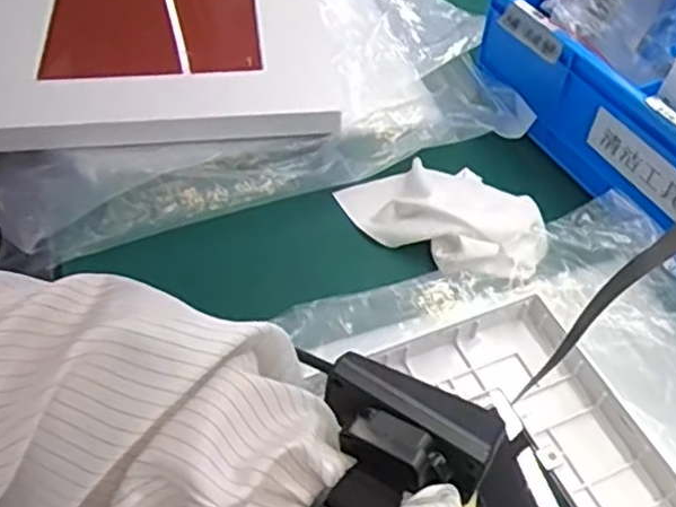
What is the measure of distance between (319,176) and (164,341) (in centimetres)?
22.3

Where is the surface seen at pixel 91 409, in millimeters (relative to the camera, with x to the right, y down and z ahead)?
(-86, 54, 258)

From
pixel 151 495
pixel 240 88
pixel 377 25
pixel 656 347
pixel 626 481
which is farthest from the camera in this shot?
pixel 377 25

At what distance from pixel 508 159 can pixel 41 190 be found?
11.82 inches

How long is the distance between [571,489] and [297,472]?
0.146m

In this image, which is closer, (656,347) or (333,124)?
(656,347)

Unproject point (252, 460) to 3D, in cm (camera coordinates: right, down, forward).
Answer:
(-2.9, 7.0, 25.4)

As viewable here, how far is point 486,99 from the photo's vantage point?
51.8 centimetres

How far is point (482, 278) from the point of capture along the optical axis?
416mm

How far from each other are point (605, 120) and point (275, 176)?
210 millimetres

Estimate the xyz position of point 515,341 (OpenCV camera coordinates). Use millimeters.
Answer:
(96, 47, 398)

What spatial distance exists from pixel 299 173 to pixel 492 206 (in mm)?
124

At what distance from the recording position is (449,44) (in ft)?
1.839

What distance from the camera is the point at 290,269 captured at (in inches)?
18.40

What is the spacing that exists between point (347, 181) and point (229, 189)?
76 millimetres

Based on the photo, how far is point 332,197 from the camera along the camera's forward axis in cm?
47.0

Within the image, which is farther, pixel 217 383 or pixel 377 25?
pixel 377 25

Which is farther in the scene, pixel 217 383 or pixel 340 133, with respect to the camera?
pixel 340 133

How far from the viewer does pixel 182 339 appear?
0.869 feet

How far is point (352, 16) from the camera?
23.32 inches

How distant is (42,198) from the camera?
440 mm

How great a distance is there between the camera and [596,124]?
1.483ft

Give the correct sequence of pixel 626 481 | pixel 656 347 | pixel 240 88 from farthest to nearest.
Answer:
pixel 240 88, pixel 656 347, pixel 626 481
